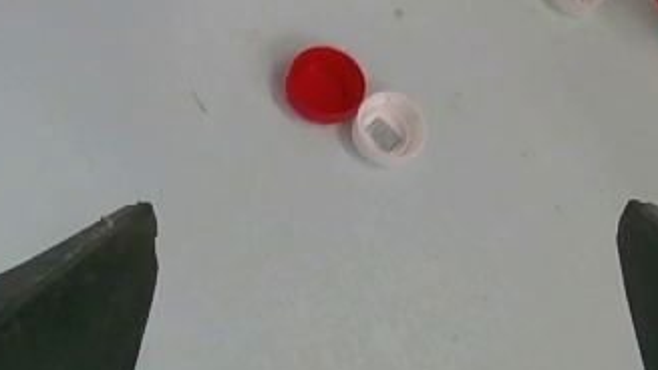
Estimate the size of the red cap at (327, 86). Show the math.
True size ≈ 3.3 cm
Edges: (286, 86), (365, 86)
Apparent size = 365 - 286 = 79 px
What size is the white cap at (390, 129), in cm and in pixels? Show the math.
True size ≈ 3.2 cm
Edges: (353, 129), (427, 129)
Apparent size = 427 - 353 = 74 px
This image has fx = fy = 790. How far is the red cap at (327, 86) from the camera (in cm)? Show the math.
Distance from the camera = focal length · true size / apparent size = 790 · 3.3 / 79 = 33.0 cm
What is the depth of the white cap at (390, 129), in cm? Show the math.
Distance from the camera = focal length · true size / apparent size = 790 · 3.2 / 74 = 34.2 cm
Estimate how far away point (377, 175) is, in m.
0.326
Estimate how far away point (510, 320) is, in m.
0.322
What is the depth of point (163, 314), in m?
0.273
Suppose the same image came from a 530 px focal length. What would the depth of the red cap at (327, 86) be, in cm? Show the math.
Distance from the camera = focal length · true size / apparent size = 530 · 3.3 / 79 = 22.1 cm
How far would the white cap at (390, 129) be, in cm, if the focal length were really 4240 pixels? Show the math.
Distance from the camera = focal length · true size / apparent size = 4240 · 3.2 / 74 = 183.4 cm
